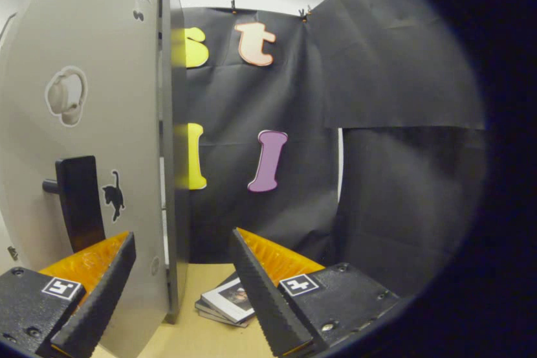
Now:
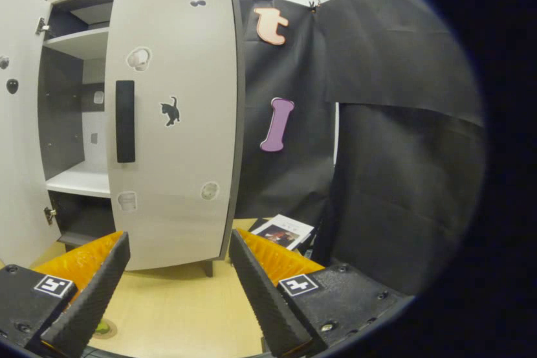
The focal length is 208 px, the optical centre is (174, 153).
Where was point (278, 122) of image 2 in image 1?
[269, 158]
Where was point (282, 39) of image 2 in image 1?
[269, 59]
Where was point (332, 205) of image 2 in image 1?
[335, 242]
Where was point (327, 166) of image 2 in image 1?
[330, 200]
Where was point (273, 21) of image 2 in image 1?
[257, 38]
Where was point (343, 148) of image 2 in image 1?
[348, 179]
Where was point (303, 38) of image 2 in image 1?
[295, 54]
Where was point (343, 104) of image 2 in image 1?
[346, 129]
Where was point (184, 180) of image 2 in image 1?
hidden
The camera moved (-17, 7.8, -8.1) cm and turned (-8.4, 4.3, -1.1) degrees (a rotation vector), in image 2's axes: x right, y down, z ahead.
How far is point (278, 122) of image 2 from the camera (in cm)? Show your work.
In image 1: (269, 158)
Lens distortion: too large to triangulate
Depth: about 89.9 cm
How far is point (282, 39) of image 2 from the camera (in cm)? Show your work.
In image 1: (269, 59)
Lens distortion: too large to triangulate
Depth: about 78.5 cm
